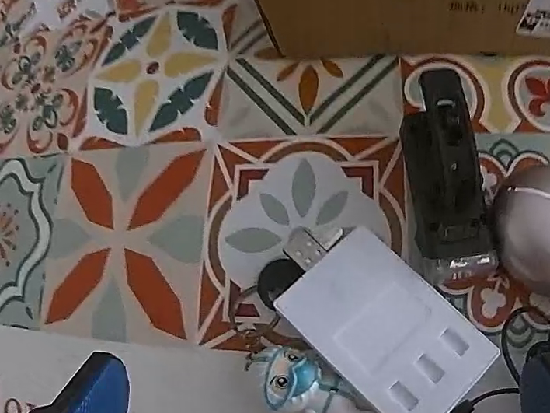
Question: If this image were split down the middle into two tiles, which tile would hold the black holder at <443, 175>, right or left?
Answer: right

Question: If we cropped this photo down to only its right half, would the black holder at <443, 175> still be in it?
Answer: yes

